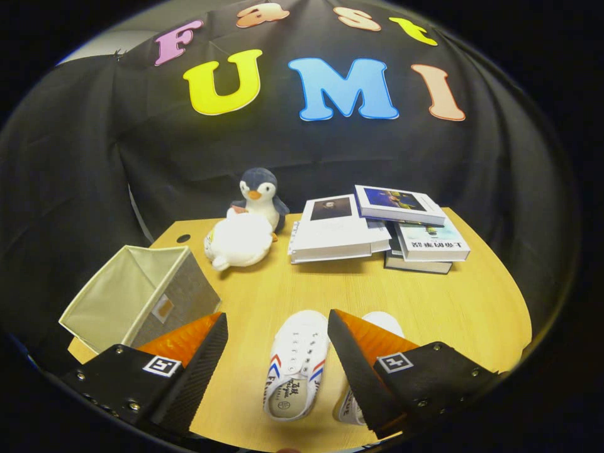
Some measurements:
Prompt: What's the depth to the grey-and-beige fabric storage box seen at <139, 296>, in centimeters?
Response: 33.7 centimeters.

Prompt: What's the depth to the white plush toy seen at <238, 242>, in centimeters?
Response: 45.0 centimeters.

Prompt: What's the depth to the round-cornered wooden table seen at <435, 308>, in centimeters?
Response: 31.5 centimeters.

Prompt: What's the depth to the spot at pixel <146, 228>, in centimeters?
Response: 91.6 centimeters.

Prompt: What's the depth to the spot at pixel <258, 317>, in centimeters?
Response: 35.9 centimeters.

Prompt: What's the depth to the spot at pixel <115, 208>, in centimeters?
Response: 67.7 centimeters.

